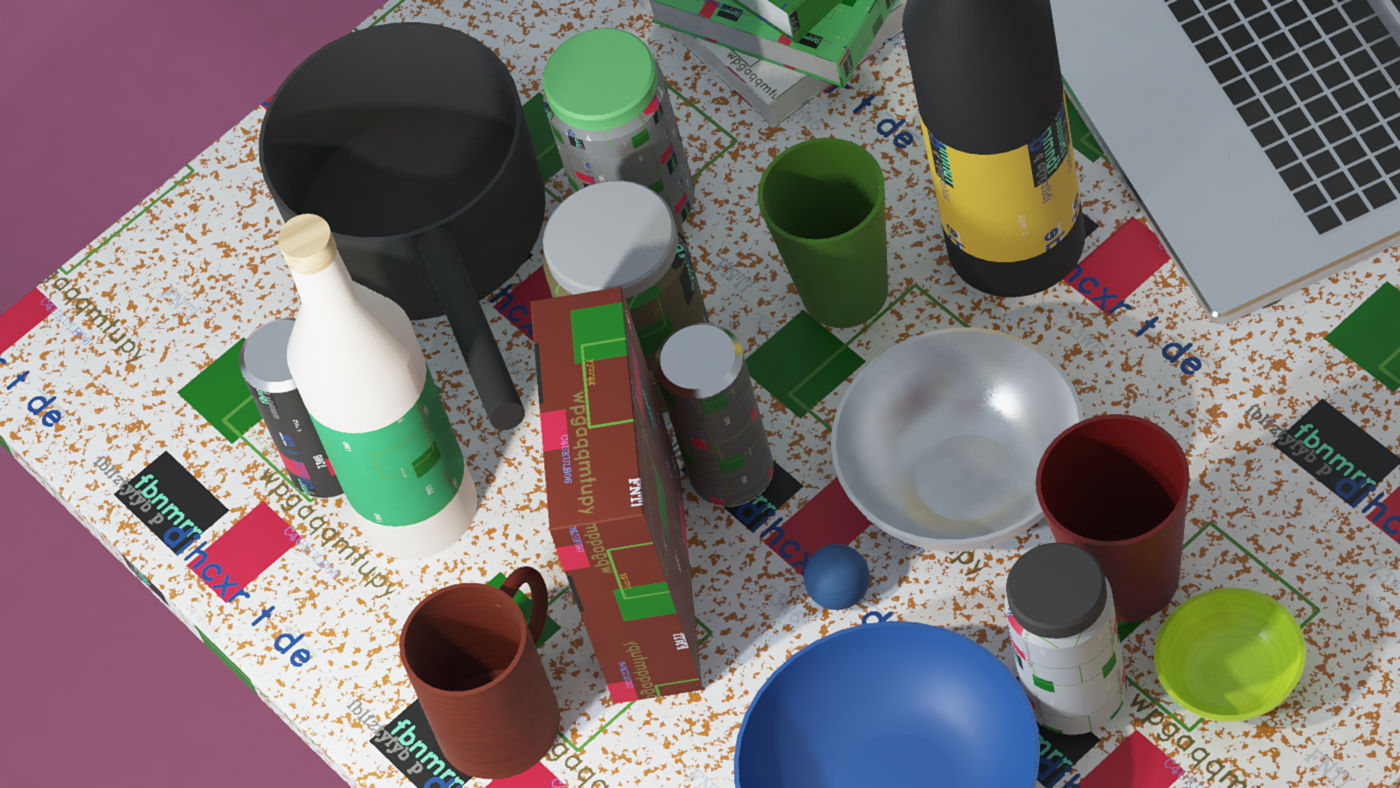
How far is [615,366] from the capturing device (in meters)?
2.49

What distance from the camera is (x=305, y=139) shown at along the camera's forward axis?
2.83 metres

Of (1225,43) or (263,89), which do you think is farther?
(263,89)

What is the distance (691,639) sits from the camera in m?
2.59

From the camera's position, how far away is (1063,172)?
2.64 meters

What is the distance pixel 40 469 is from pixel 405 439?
30.9cm

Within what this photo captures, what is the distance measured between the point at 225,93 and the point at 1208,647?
1.53m

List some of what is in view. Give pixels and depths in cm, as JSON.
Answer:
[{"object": "mug", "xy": [483, 675], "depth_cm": 263.1}]

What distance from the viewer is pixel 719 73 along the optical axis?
2.85 metres

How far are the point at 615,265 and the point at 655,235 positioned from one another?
31 millimetres

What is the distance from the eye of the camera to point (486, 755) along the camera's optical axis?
101.18 inches

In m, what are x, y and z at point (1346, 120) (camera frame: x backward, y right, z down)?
(-2.736, 0.407, -0.172)

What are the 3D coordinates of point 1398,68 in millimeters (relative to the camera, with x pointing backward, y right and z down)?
(-2750, 442, -206)

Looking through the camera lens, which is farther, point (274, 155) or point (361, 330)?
point (274, 155)

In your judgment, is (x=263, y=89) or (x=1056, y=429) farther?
(x=263, y=89)

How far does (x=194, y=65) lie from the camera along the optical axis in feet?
12.68

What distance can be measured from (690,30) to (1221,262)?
390 mm

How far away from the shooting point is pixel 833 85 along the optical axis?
2830mm
